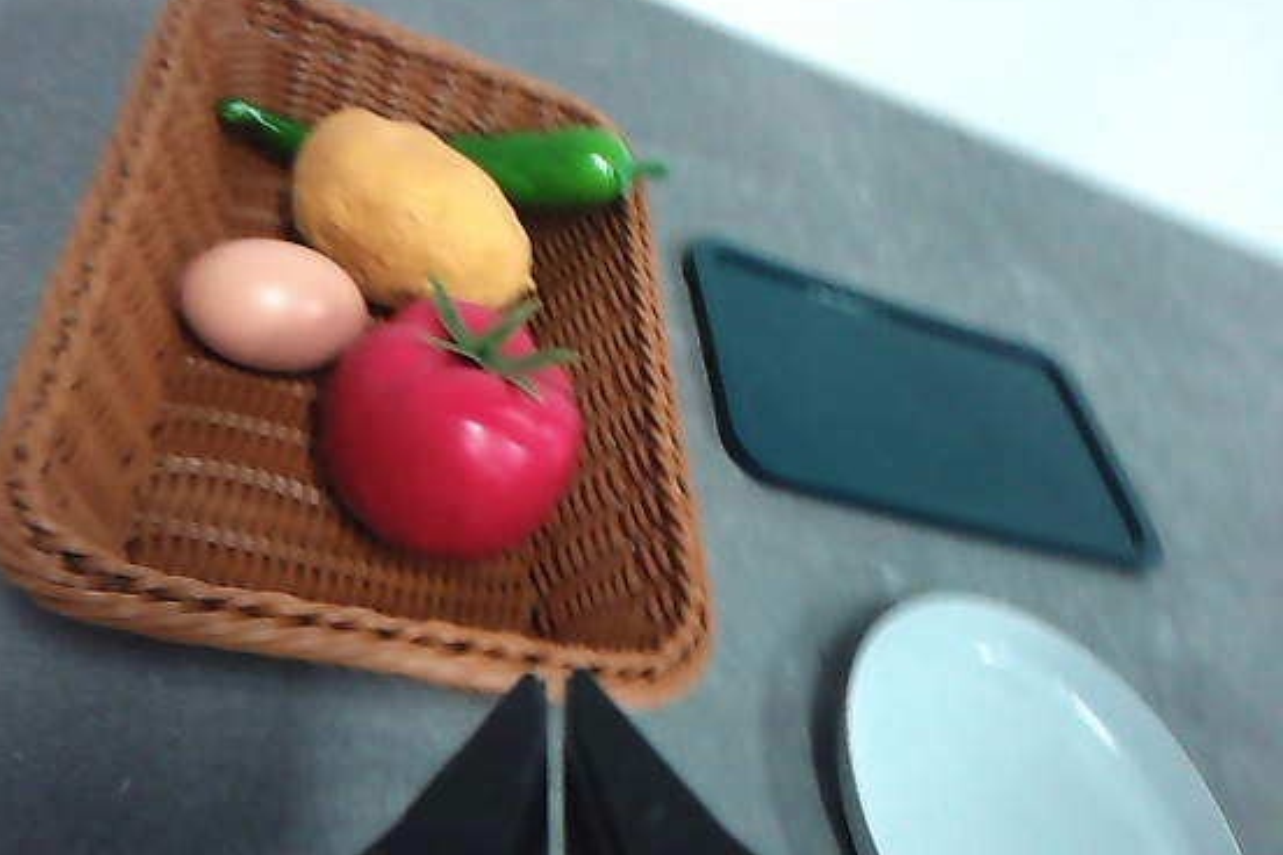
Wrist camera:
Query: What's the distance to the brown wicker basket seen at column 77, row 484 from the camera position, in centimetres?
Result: 27.7 cm
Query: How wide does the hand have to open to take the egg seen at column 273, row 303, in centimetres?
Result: 4.3 cm
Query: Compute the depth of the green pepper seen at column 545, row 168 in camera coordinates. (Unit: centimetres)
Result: 42.4 cm
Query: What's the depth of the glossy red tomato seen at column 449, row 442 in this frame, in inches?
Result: 11.6 in
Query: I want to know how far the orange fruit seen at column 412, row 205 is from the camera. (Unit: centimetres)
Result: 36.7 cm
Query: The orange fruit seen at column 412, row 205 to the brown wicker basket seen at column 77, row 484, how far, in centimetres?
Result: 15.0 cm
